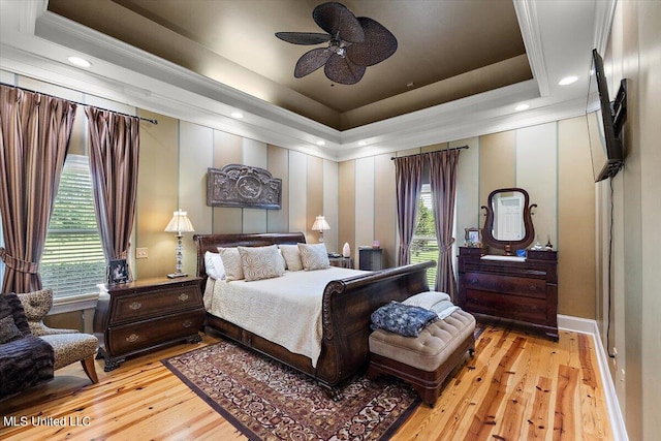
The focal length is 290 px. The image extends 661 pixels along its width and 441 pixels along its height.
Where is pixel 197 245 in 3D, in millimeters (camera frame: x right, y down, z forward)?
(-1753, 327, 3896)

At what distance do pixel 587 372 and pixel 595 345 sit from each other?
2.64 feet

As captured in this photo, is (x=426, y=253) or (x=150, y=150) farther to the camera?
(x=426, y=253)

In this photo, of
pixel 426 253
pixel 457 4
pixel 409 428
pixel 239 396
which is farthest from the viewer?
pixel 426 253

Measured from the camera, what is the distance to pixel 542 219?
12.9 ft

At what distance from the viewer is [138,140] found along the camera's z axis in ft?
11.3

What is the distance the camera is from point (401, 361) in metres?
2.37

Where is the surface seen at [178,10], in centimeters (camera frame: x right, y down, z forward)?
(-157, -216, 304)

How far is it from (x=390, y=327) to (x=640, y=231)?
66.1 inches

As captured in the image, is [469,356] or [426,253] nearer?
[469,356]

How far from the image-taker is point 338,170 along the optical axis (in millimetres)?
6238

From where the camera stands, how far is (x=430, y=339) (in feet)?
7.68

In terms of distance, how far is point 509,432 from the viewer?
1.95 metres

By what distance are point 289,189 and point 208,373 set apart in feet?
10.5

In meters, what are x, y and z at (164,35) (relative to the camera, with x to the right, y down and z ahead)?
(-1.92, -2.14, 3.41)

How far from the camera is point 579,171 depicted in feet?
12.1

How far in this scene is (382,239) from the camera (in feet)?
18.1

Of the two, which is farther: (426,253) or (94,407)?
(426,253)

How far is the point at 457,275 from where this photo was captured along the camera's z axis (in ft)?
14.9

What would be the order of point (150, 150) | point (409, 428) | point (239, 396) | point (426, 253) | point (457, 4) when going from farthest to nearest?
1. point (426, 253)
2. point (150, 150)
3. point (457, 4)
4. point (239, 396)
5. point (409, 428)

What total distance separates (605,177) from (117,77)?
4.56m

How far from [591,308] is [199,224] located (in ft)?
16.9

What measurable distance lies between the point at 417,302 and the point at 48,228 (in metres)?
3.68
